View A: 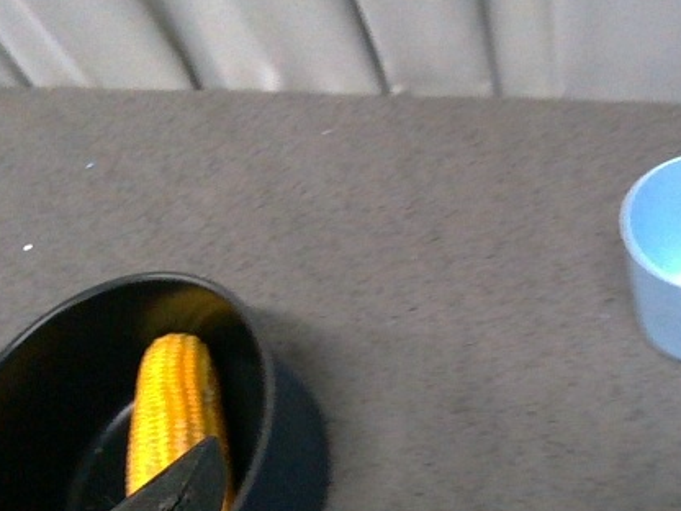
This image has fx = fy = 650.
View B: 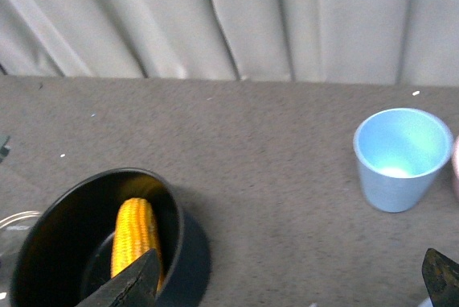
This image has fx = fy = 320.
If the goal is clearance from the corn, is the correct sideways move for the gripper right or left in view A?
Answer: Right.
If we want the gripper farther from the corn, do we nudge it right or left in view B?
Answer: Right.
